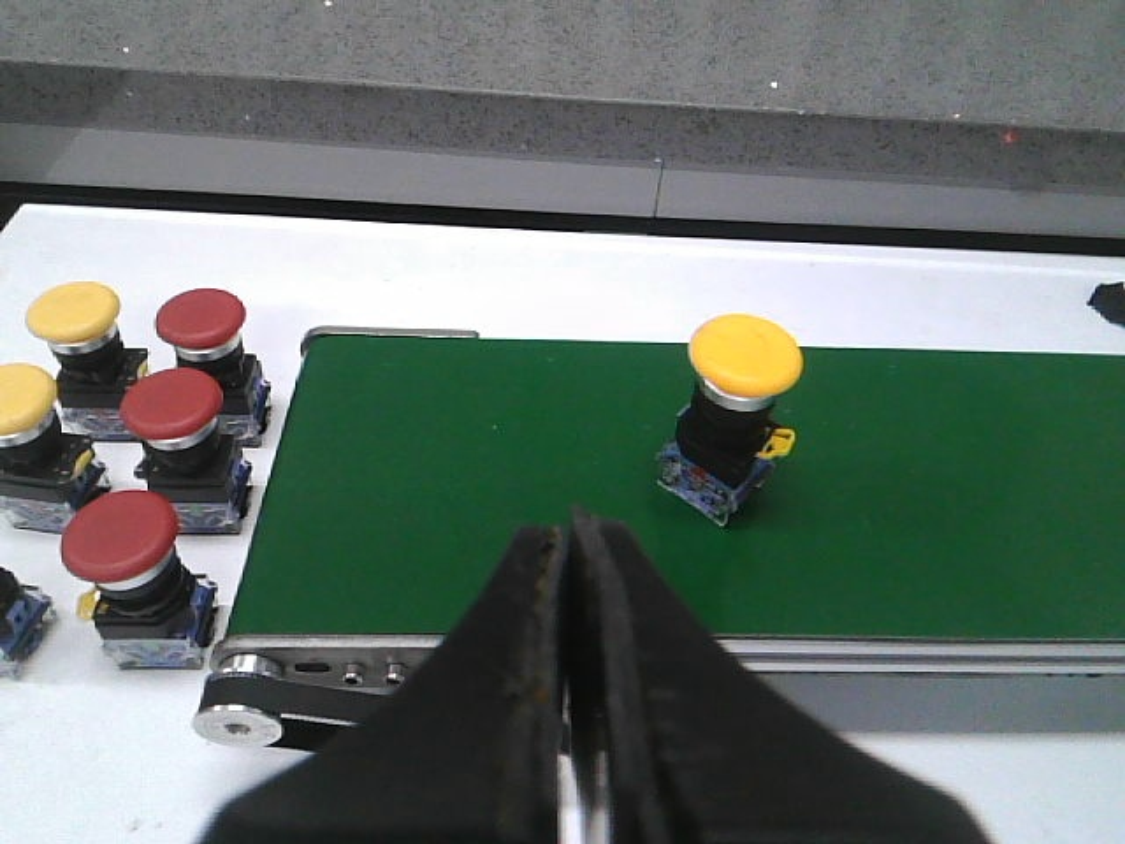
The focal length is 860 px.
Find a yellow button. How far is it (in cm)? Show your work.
Position in the image: (747, 356)
Edges: (689, 355), (802, 355)
Apparent size = 802 - 689 = 113 px
Physical size ≈ 3.7 cm
Distance from the camera = focal length · physical size / apparent size = 860 · 3.7 / 113 = 28.2 cm
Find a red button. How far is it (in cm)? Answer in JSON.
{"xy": [123, 531], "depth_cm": 30.5}
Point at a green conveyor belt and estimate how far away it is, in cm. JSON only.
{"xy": [946, 496], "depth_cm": 34.5}
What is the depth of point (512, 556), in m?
0.11
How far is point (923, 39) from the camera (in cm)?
59.7
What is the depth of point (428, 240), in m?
0.56
